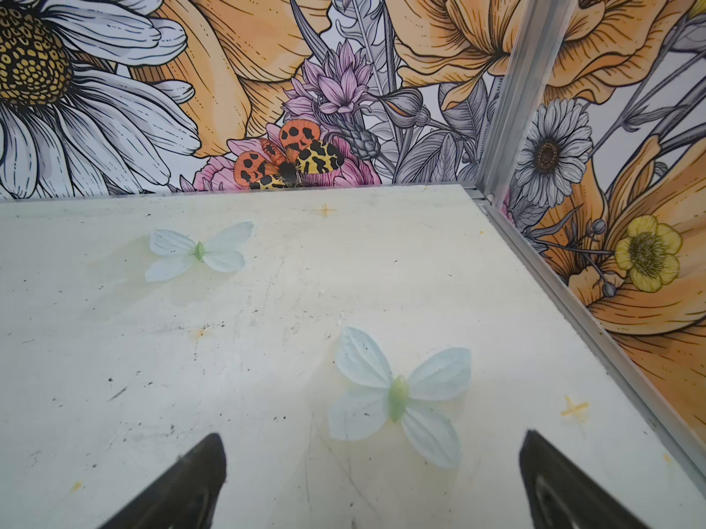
| camera-to-point <93, 260> distance (cm) | 30.6 |
| farther from viewpoint point <430, 405> vs point <167, 500> | point <430, 405> |
| point <296, 467> distance from viewpoint (cm) | 17.2 |
| point <65, 92>-point <545, 371> closer to camera | point <545, 371> |
| point <221, 300> depth (from camera) (cm) | 26.8 |
